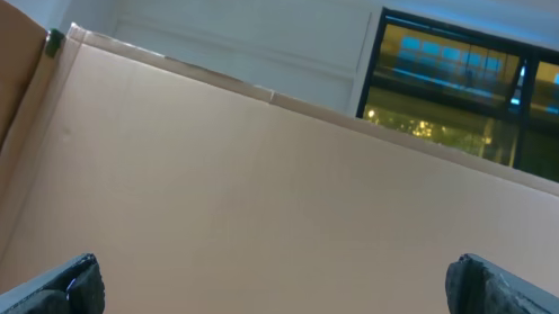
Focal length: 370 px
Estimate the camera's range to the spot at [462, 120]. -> about 2425 millimetres
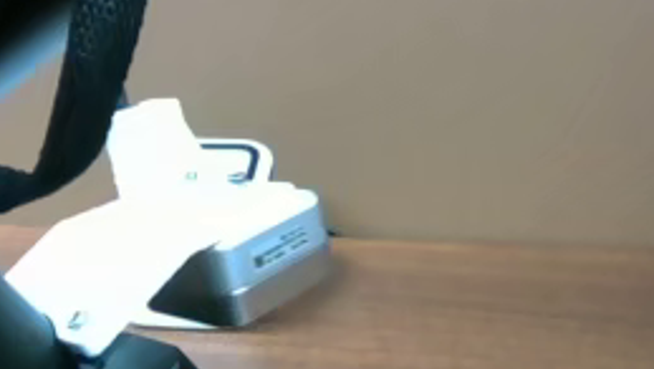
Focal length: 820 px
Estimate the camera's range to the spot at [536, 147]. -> about 596 millimetres
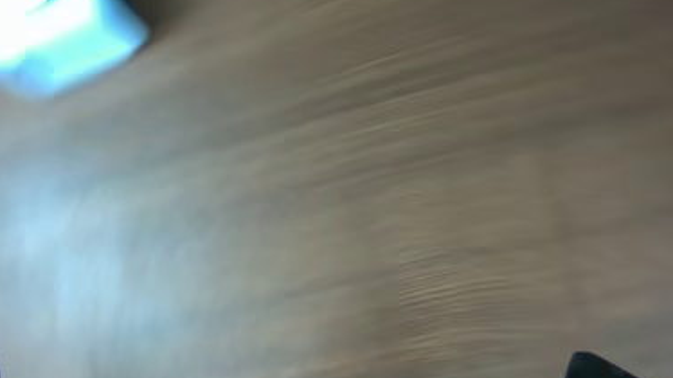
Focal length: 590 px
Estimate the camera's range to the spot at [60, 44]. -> about 339 millimetres
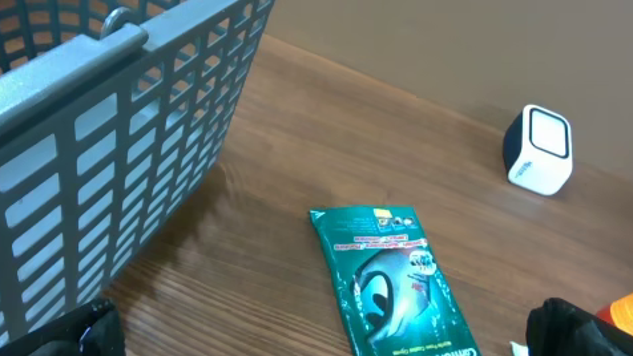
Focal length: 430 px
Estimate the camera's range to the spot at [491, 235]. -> about 572 millimetres
